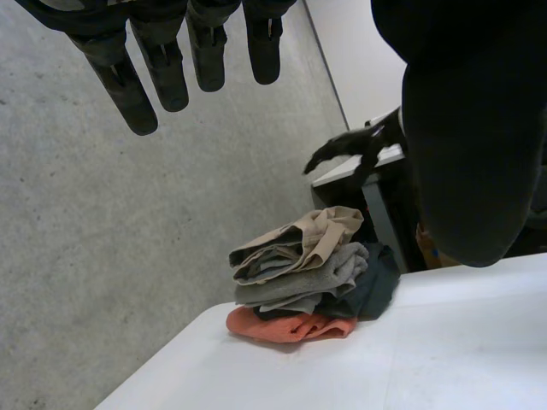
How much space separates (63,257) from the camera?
646 millimetres

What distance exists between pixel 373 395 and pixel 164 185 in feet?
2.363

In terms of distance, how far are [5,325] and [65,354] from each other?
0.370 feet

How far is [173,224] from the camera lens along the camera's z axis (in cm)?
90.4

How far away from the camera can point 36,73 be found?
2.267 feet

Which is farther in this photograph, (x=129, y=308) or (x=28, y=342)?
(x=129, y=308)

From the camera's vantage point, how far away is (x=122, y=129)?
84.0 cm

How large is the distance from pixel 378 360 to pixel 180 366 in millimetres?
390

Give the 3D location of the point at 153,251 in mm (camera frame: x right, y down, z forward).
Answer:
(-299, 108, 828)

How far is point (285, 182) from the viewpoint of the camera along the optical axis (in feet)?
4.968

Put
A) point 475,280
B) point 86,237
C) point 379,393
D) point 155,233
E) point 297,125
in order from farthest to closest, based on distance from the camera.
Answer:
point 297,125, point 155,233, point 86,237, point 475,280, point 379,393

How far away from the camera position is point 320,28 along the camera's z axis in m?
2.467

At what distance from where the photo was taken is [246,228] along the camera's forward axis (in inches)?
46.49

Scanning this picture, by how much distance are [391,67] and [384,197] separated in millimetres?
1218

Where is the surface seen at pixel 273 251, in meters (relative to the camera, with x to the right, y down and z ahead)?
(-0.002, 0.075, 0.575)

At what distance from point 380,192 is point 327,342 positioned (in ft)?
3.892

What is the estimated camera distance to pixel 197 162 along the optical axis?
1.046 m

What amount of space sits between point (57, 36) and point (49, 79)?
0.384ft

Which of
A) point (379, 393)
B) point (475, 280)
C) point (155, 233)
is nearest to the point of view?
point (379, 393)

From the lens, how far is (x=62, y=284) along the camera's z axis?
632mm

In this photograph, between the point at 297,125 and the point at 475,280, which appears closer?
the point at 475,280

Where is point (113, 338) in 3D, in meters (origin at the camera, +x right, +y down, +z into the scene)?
(-0.333, 0.270, 0.688)

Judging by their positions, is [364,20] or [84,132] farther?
[364,20]
